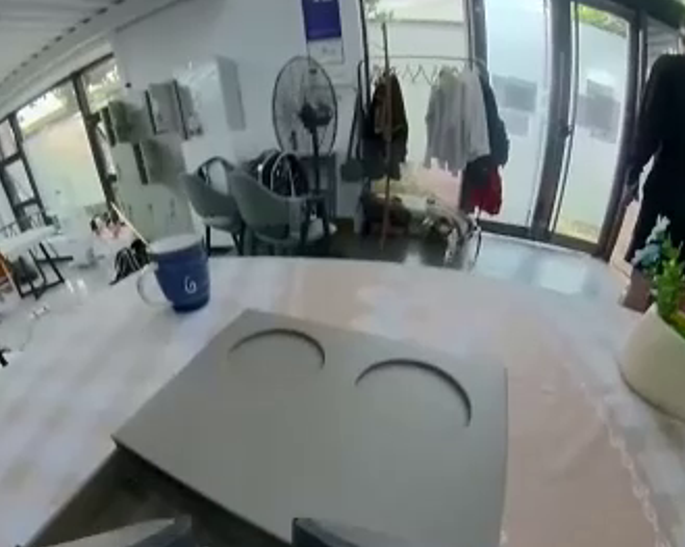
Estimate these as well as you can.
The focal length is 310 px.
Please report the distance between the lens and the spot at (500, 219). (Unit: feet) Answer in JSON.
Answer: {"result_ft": 11.2}
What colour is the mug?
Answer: The mug is blue.
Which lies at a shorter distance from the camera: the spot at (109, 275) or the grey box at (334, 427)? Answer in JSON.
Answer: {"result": "grey box at (334, 427)"}
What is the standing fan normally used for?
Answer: Blowing air to cool people
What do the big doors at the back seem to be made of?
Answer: Glass panels in dark frames
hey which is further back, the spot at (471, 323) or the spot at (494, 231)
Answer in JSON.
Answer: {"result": "spot at (494, 231)"}
